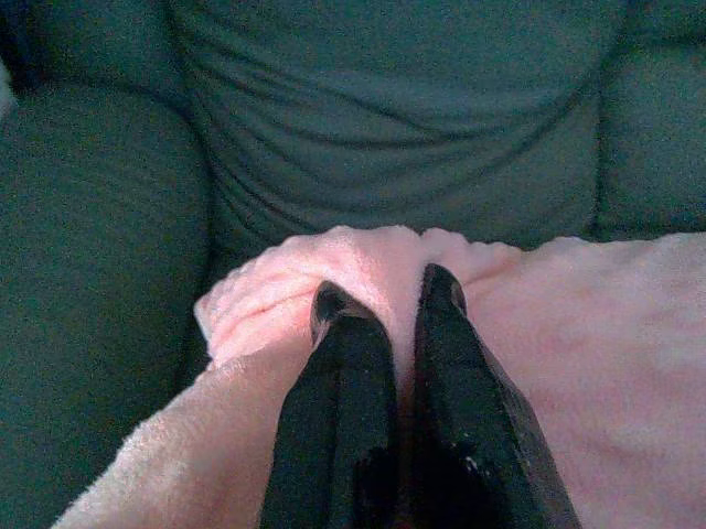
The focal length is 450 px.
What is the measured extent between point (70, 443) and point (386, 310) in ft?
0.815

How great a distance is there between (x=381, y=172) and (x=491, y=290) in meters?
0.349

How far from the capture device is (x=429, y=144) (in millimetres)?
456

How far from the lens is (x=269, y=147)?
449 mm

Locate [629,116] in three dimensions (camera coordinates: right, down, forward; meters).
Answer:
(0.331, -0.181, 0.545)

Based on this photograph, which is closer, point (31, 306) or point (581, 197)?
point (31, 306)

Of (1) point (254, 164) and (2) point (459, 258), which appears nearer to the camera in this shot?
(2) point (459, 258)

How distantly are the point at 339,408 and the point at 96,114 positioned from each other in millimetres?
493

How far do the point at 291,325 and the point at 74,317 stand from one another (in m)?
0.246

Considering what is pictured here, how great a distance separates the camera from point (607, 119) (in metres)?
0.537

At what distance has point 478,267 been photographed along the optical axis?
127 millimetres

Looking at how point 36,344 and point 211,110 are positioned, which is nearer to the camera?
point 36,344

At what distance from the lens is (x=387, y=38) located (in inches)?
16.05

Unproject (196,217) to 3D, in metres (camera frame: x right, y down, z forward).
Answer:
(-0.153, -0.045, 0.431)

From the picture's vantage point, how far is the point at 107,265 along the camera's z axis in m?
0.328

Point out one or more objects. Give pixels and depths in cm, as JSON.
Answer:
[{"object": "pink cover", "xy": [364, 265], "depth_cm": 9.4}]

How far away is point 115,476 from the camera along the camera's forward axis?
7.2 cm

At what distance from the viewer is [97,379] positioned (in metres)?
0.276
